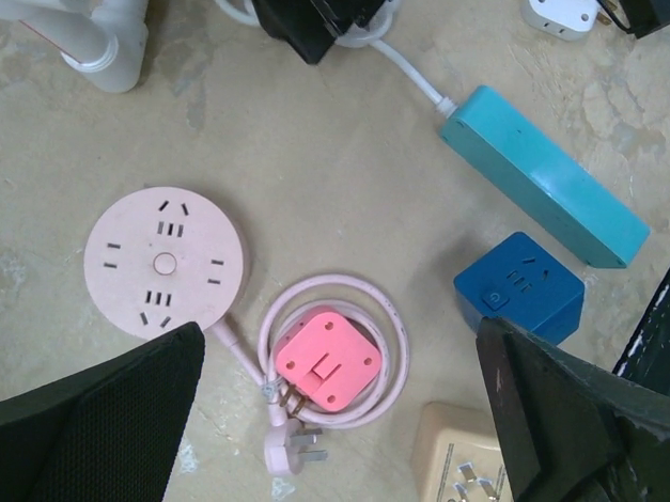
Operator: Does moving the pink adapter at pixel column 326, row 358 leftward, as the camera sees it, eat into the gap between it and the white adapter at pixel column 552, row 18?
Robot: No.
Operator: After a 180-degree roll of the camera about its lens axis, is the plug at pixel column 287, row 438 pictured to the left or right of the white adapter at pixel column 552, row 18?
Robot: Right.
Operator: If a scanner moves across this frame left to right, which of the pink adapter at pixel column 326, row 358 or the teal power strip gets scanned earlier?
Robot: The pink adapter.
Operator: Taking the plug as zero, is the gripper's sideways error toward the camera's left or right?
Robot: Right.
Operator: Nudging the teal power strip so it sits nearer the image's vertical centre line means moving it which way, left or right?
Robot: Left.
